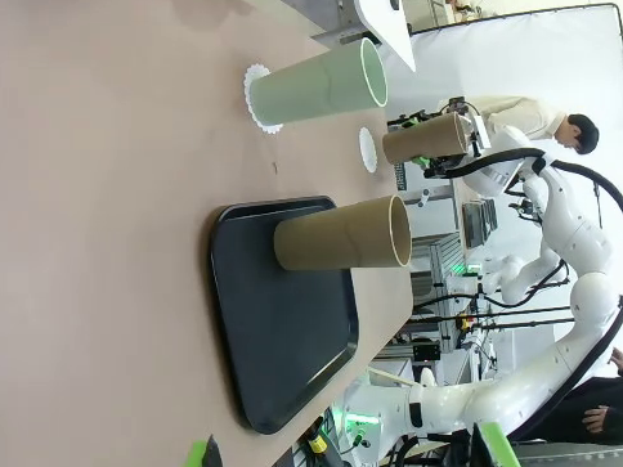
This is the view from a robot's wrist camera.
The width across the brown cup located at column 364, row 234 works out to 7.1 cm.
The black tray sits 59.4 cm from the camera.
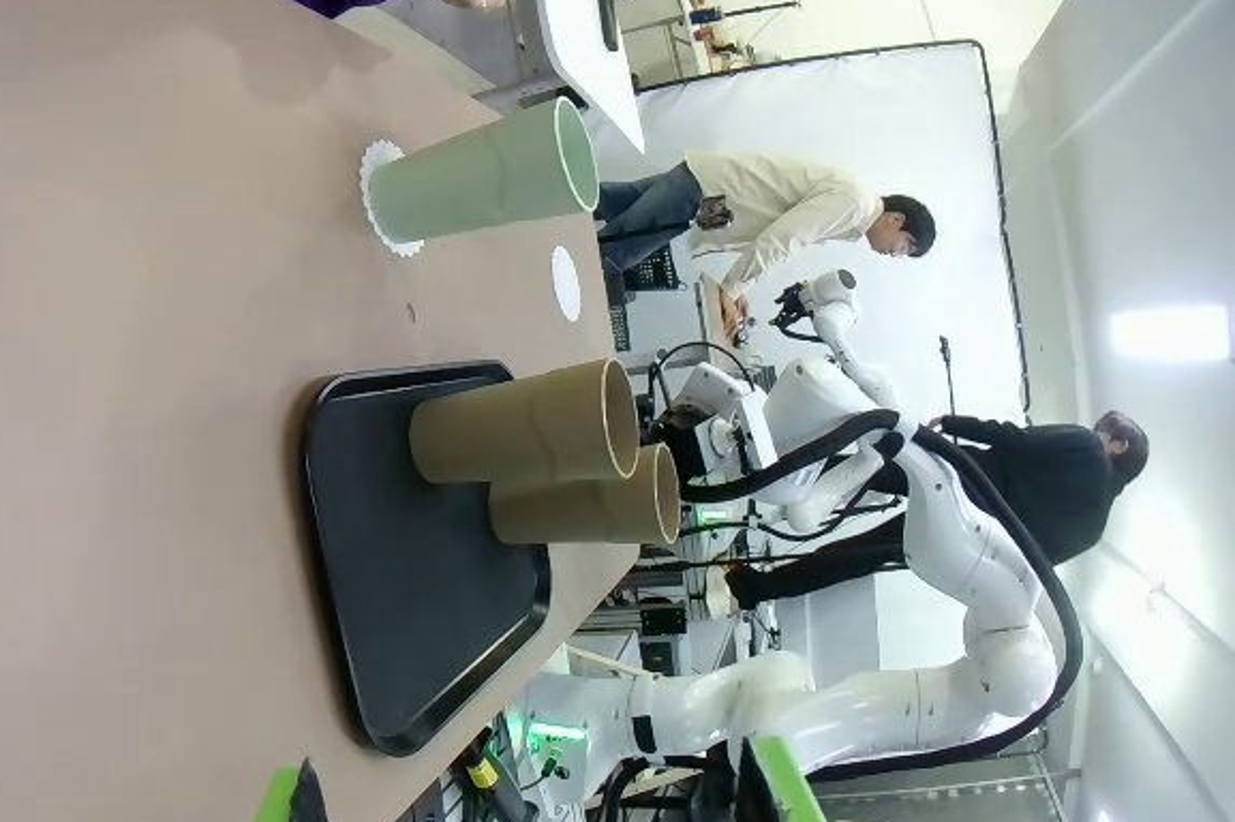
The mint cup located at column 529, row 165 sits 49.7 cm from the camera.
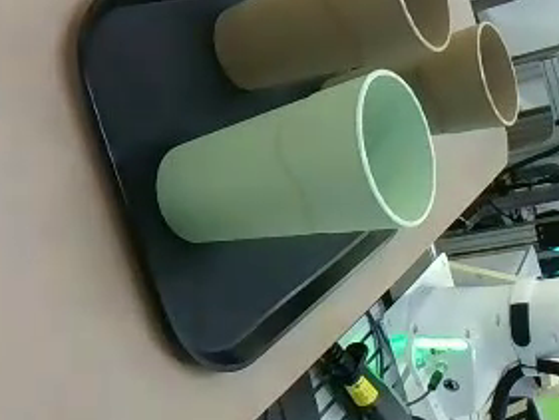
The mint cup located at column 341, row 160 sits 35.9 cm from the camera.
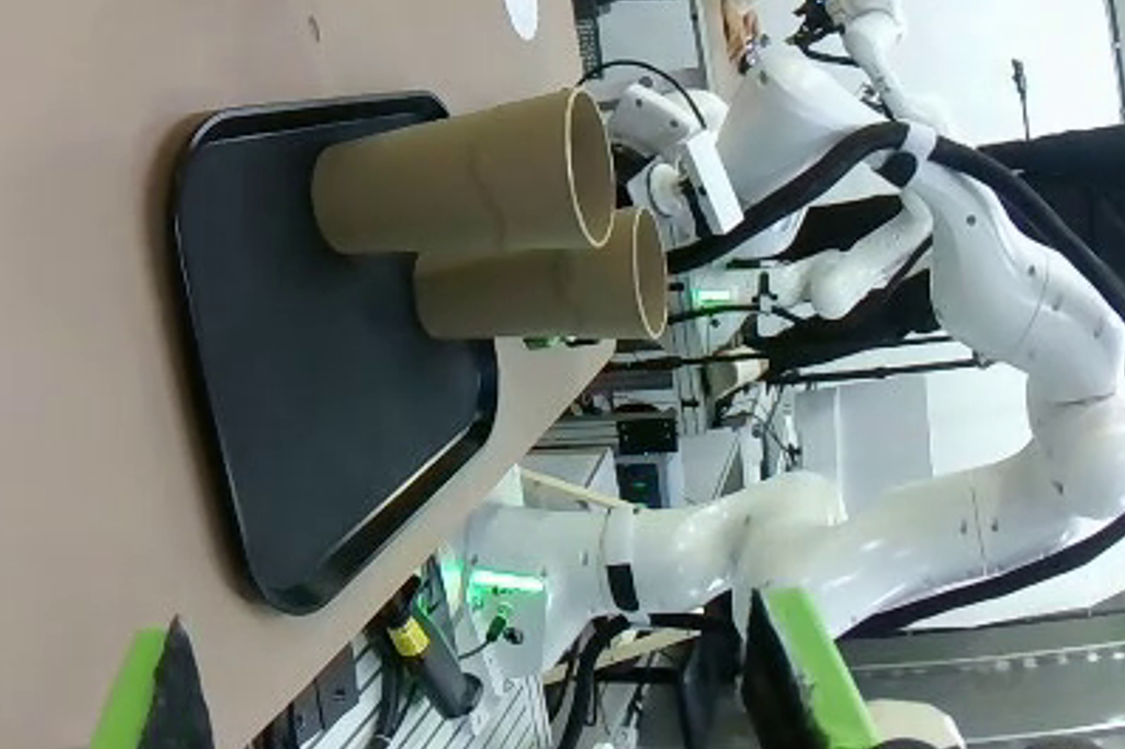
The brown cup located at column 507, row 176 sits 52.0 cm from the camera.
